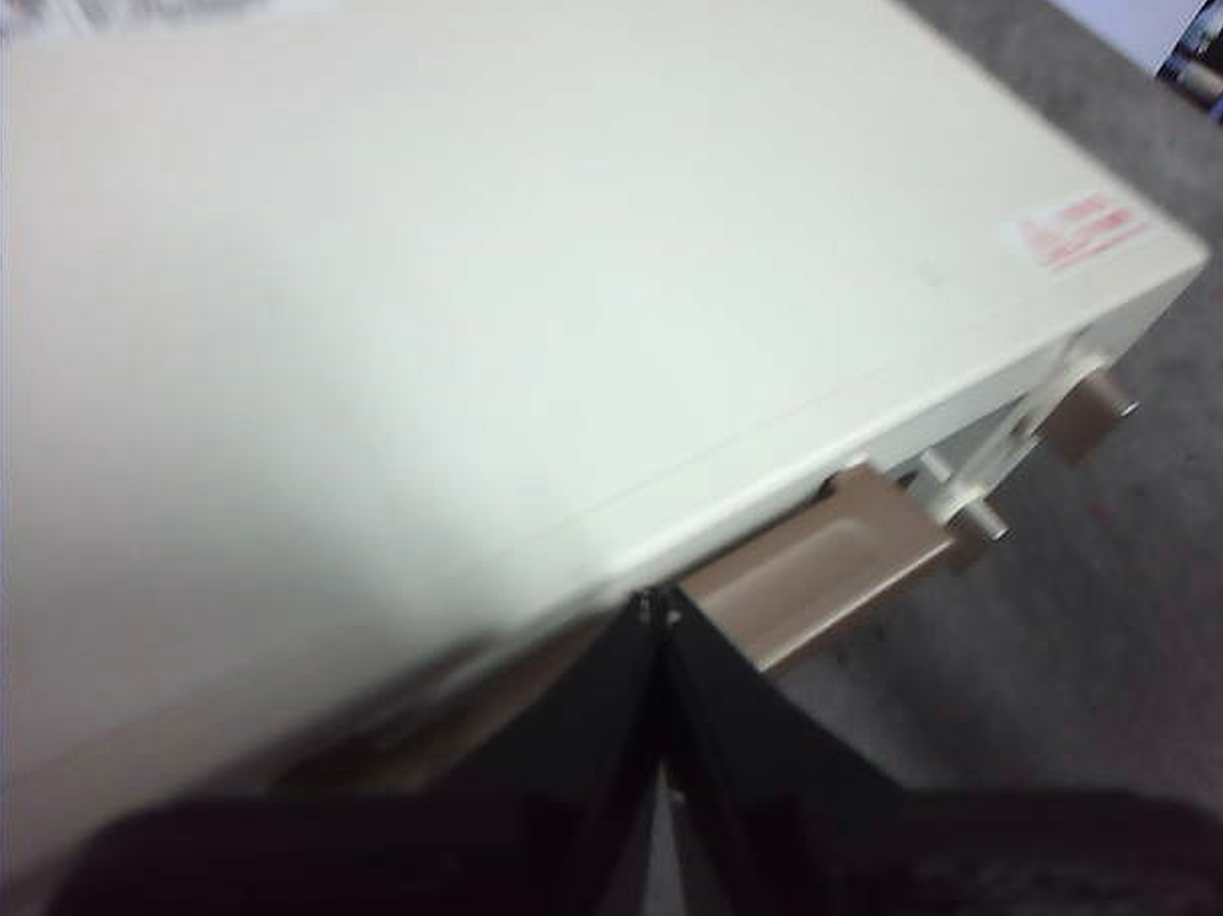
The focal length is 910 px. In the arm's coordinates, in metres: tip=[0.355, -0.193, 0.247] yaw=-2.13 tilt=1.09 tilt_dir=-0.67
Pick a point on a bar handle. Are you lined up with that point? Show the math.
Bar handle: pixel (838, 553)
Going straight down, the gripper lands at: (629, 736)
Error right in the image ~ 0.043 m
Error up in the image ~ 0.046 m
Image right, in the arm's axes = (cos(yaw), sin(yaw)) = (cos(-2.13), sin(-2.13)) = (-0.531, -0.848)
Image up, in the arm's axes = (-sin(yaw), cos(yaw)) = (0.848, -0.531)
Move = error right * image right + error up * image up = 0.043 * (-0.531, -0.848) + 0.046 * (0.848, -0.531) = (0.016, -0.061) m
Target = tip + move = (0.355, -0.193) + (0.016, -0.061) = (0.371, -0.254) m
Distance to move = sqrt(0.016**2 + (-0.061)**2) = 0.063 m
Lined up (within 0.02 m)? 0.063 >= 0.02, so no
